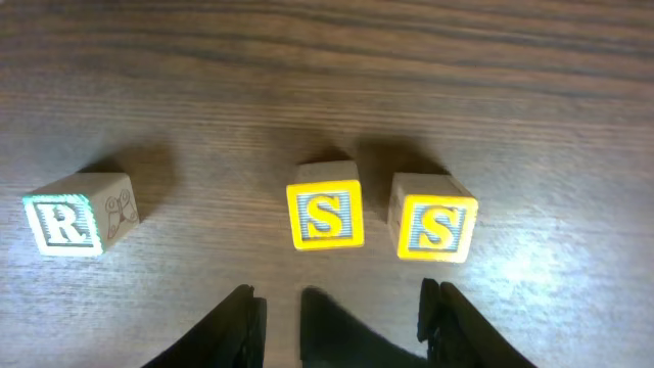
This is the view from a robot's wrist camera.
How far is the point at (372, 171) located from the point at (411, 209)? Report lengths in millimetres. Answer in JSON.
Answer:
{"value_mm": 34}
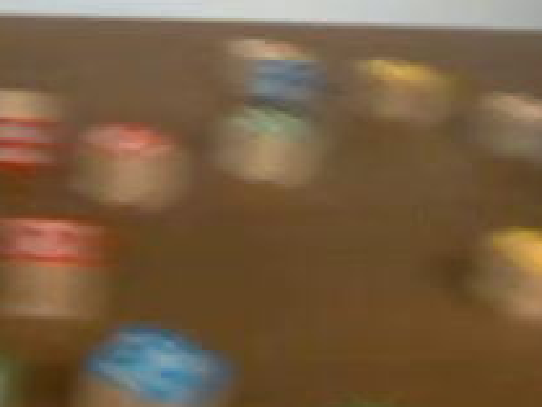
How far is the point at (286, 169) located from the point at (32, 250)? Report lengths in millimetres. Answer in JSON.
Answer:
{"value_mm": 195}
